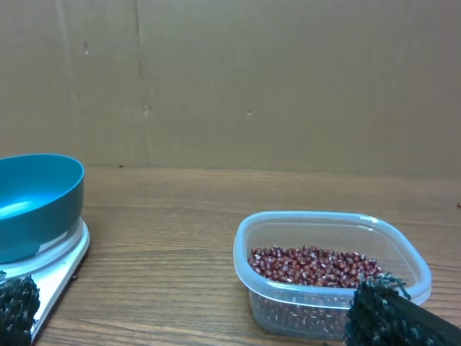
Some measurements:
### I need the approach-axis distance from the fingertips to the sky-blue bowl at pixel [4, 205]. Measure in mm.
294

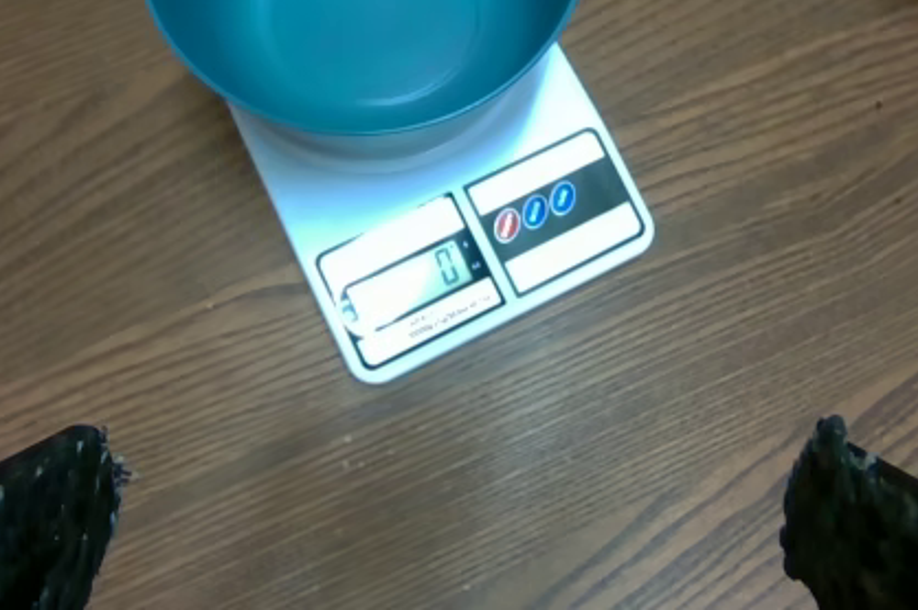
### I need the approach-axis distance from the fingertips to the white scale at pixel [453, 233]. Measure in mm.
213

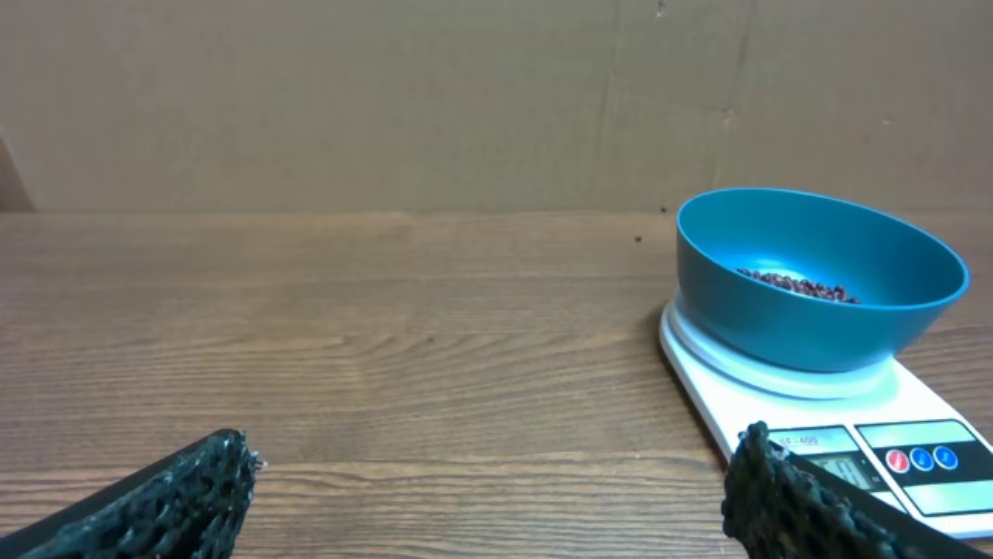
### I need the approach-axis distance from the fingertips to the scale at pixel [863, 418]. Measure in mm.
162

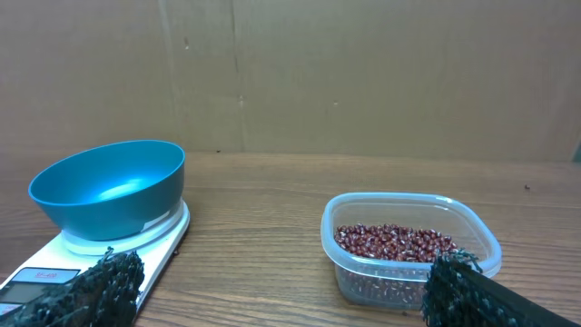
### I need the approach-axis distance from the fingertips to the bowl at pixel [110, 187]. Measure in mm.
293

